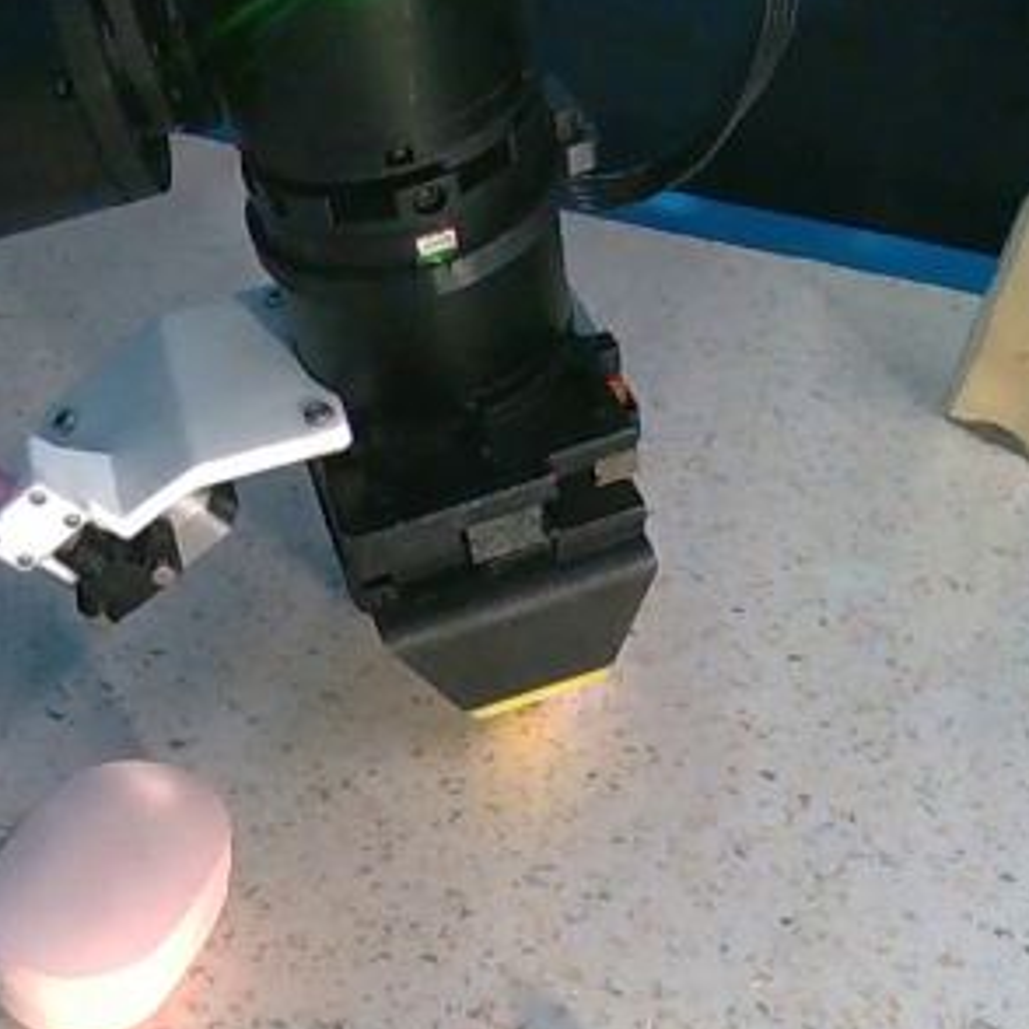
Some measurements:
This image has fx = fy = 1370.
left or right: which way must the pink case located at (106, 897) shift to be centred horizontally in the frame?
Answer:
right
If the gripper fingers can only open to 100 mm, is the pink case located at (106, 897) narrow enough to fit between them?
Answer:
yes
